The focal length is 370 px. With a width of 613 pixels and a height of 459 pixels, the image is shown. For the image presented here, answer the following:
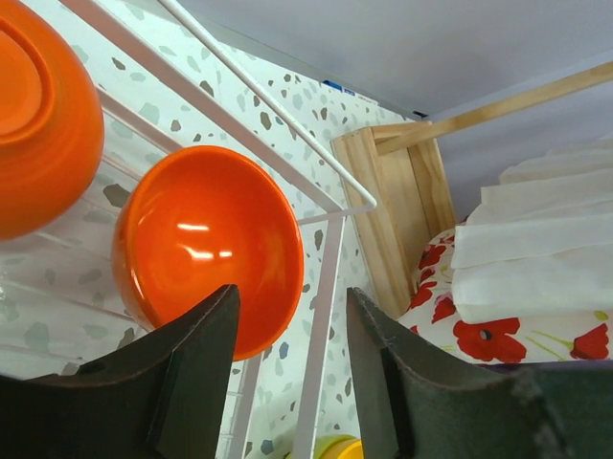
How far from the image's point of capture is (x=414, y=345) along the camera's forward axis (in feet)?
0.285

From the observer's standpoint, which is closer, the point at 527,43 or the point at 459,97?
the point at 527,43

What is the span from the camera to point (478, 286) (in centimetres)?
32.2

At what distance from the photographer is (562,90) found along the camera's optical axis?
0.398 meters

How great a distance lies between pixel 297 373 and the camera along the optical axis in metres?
0.360

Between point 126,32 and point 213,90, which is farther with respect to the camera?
point 213,90

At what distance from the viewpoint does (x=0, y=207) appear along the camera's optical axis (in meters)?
0.135

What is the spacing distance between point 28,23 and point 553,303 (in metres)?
0.359

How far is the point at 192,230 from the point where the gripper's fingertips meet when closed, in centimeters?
9.1

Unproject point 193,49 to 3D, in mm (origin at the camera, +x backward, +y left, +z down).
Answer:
(-324, 104, -161)

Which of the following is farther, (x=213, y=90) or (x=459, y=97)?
(x=459, y=97)

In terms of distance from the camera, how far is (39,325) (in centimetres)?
20.9

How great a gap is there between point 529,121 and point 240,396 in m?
0.693

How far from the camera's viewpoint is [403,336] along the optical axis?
0.093 m

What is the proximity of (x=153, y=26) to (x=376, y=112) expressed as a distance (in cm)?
36.5

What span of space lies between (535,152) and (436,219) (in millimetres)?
237

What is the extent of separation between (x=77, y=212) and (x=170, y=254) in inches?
3.20

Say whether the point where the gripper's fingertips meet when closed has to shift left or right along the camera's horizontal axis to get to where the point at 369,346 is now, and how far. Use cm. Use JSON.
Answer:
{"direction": "right", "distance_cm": 2.2}

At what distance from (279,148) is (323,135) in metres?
0.088

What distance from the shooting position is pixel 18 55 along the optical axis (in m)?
0.129

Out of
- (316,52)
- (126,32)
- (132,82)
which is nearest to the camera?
(126,32)

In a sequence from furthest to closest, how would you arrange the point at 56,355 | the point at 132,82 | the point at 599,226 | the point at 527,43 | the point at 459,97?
the point at 459,97 > the point at 527,43 > the point at 599,226 > the point at 132,82 > the point at 56,355

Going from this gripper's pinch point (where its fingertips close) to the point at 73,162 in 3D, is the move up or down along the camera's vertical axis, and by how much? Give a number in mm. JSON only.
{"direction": "up", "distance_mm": 54}

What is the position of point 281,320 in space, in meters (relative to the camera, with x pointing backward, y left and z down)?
(-0.215, 0.018, 0.051)

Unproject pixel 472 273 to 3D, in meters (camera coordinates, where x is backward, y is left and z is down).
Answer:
(-0.335, -0.144, 0.037)

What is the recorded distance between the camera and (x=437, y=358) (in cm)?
7.9

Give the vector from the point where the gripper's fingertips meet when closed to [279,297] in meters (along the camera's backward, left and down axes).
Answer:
(-0.073, 0.012, 0.014)
